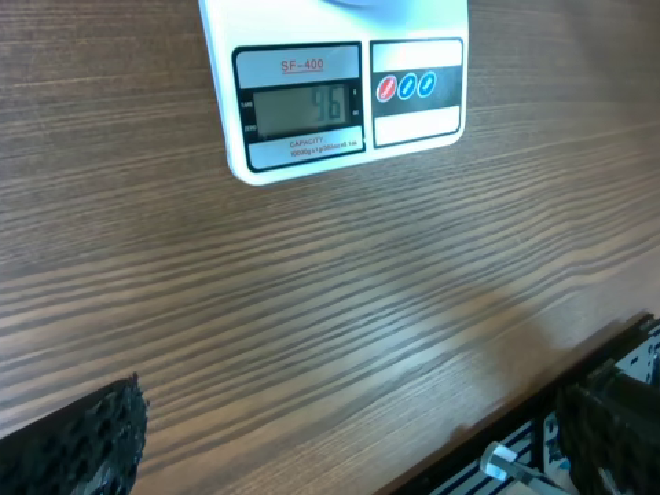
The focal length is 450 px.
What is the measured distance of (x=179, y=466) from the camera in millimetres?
241

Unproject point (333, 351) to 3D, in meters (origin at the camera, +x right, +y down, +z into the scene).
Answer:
(0.003, 0.064, 0.277)

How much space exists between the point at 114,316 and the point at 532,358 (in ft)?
1.12

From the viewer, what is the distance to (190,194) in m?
0.22

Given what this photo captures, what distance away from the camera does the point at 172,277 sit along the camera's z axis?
0.22 meters

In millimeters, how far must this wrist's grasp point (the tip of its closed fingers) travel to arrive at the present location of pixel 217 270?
151

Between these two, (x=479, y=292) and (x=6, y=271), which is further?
(x=479, y=292)

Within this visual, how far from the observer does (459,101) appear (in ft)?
0.87

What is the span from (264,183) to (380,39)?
0.309 feet

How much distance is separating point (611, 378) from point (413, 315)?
0.794 feet

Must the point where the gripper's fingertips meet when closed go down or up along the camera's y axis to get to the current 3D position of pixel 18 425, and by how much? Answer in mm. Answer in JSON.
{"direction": "down", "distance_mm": 43}

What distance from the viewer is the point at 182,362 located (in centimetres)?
23.1

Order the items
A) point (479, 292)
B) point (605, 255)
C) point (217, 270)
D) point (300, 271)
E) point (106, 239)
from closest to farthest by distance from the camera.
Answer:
point (106, 239)
point (217, 270)
point (300, 271)
point (479, 292)
point (605, 255)

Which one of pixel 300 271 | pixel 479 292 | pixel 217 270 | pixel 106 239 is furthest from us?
pixel 479 292

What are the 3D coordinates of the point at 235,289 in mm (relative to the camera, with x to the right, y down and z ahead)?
(-49, 22, 237)

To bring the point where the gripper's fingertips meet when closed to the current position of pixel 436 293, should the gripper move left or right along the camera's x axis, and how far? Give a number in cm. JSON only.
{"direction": "right", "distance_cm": 7.0}

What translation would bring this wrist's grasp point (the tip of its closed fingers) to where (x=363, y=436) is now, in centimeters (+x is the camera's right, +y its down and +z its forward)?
(1.7, 9.6, 21.0)

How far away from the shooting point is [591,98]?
0.36m

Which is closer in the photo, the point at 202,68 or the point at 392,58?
the point at 202,68

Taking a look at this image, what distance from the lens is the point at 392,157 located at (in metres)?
0.27

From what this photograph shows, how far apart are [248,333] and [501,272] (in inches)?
8.15

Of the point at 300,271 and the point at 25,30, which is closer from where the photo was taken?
the point at 25,30

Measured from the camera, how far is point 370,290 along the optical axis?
0.28m

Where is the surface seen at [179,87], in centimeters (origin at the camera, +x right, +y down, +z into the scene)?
(-6.7, -7.2, 20.5)

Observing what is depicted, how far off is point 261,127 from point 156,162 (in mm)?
50

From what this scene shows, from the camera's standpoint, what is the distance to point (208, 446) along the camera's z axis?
0.25 metres

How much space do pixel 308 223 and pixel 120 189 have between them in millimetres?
94
